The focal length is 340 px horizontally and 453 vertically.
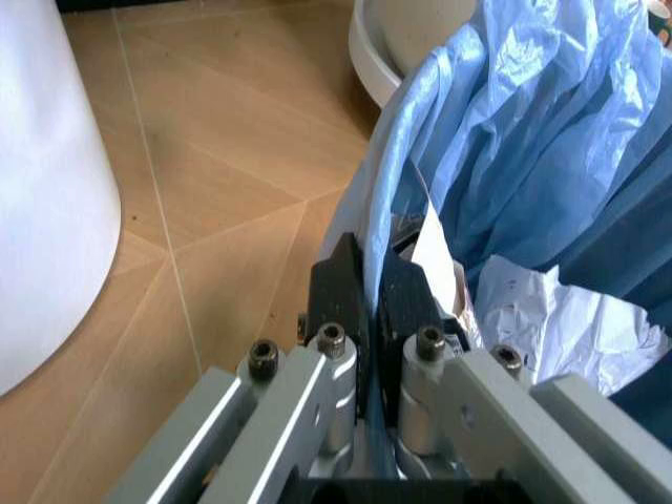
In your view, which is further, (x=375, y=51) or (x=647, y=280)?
(x=375, y=51)

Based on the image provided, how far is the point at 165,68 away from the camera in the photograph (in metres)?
0.593

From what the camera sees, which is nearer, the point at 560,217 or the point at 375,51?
the point at 560,217

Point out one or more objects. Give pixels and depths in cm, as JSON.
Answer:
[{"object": "crinkled light-blue bag", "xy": [524, 125], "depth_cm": 17.8}]

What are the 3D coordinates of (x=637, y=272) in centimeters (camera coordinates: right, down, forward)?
(17.4, 0.9, 19.2)

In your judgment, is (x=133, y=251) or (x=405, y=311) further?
(x=133, y=251)

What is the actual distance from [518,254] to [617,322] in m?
0.059

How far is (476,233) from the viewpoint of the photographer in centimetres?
22.0

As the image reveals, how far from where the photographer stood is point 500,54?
5.77 inches

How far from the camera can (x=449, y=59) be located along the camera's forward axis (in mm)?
136

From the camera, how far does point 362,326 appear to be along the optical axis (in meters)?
0.096

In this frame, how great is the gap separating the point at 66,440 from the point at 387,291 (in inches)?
15.26

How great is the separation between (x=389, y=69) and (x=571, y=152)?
0.398 metres

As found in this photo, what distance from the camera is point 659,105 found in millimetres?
162

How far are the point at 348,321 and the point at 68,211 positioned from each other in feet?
1.123

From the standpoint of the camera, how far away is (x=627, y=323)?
0.195 meters

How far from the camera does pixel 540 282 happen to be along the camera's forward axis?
0.698ft

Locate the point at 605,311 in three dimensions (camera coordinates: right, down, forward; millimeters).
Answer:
(160, 26, 198)
